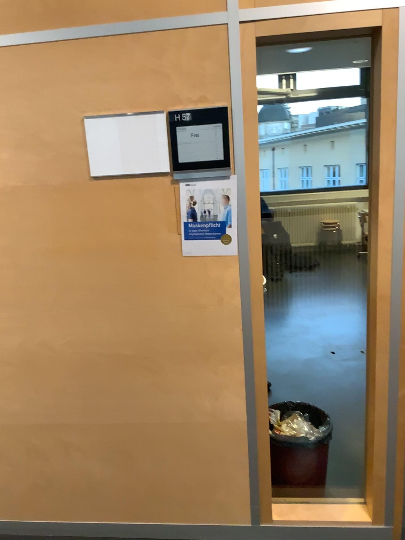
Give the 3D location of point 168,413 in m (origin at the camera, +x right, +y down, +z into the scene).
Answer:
(-0.14, 0.62, 1.86)

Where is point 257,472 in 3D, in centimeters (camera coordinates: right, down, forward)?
(24, 89, 191)

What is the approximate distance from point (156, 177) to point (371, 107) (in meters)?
0.79

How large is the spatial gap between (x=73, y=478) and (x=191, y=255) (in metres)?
1.14

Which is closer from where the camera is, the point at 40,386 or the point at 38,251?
the point at 38,251

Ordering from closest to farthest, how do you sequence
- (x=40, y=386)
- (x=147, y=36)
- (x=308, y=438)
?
(x=147, y=36)
(x=40, y=386)
(x=308, y=438)

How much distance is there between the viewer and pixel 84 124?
5.34ft

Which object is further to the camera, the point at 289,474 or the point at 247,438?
the point at 289,474

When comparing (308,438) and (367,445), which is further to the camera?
(308,438)

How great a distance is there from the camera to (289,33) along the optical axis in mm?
1514

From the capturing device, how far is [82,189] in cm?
168

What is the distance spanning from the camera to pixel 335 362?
3.55 metres

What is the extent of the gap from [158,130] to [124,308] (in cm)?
69

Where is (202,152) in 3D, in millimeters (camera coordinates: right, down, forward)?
(3, -401, 1604)

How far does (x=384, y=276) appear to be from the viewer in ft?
5.35

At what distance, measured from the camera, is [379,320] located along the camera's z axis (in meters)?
1.68

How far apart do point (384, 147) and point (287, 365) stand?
2.36 metres

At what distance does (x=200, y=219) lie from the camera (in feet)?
5.46

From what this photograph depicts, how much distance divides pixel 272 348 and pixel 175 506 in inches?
83.5

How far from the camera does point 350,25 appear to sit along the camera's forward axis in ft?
4.90

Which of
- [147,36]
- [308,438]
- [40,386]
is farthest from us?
[308,438]

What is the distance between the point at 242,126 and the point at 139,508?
5.46 feet

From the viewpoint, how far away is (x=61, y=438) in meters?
1.93
